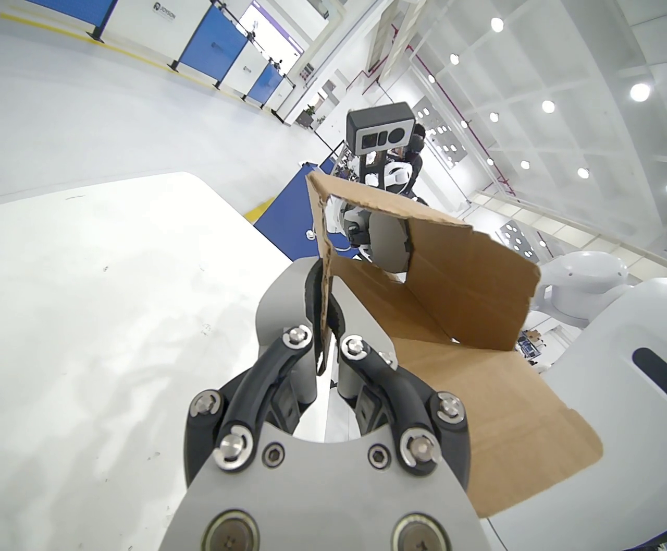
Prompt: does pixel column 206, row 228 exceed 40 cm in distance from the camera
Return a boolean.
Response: true

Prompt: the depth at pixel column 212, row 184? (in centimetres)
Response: 218.9 cm

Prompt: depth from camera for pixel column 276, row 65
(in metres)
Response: 4.952 m

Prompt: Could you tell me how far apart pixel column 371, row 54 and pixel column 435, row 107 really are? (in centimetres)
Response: 219.5 cm

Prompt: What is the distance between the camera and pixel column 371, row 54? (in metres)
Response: 6.225 m

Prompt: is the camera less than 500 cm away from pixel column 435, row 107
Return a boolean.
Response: false

